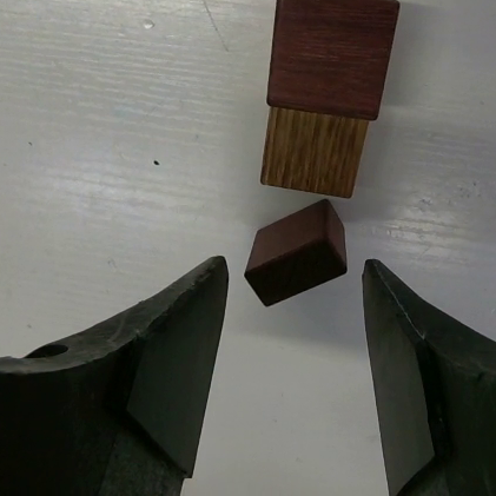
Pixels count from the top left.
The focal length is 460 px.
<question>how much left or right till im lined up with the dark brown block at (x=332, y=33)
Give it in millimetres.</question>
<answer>right by 11 millimetres</answer>
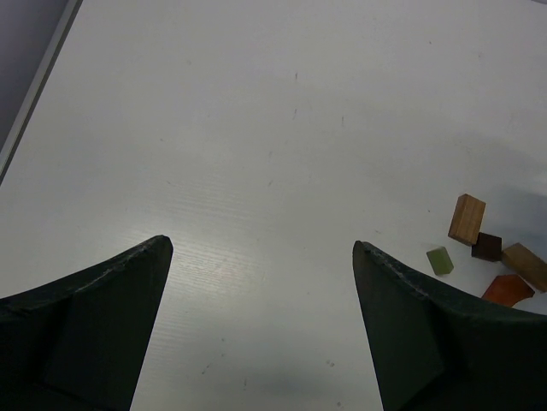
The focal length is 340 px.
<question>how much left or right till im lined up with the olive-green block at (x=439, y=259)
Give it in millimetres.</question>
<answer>right by 204 millimetres</answer>
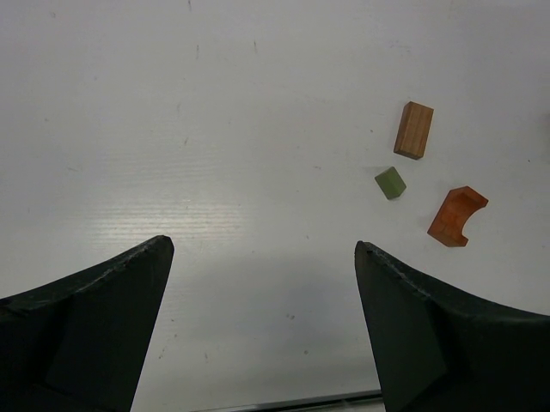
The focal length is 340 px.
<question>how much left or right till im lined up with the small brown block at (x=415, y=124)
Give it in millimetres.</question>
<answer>right by 161 millimetres</answer>
